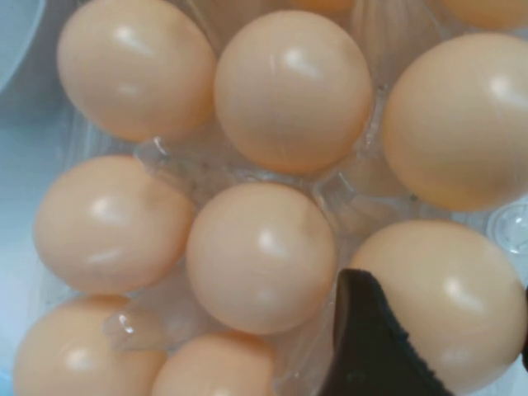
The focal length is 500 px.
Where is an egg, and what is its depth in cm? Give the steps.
Location: (112, 226)
Edges: (52, 185), (168, 270)
Apparent span = sqrt((168 - 52)**2 + (270 - 185)**2) = 144 px
Physical span ~ 4.3 cm
Depth = focal length * physical span / apparent span = 500 * 4.3 / 144 = 14.9 cm
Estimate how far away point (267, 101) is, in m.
0.130
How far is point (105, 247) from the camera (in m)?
0.143
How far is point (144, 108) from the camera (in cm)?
14.3
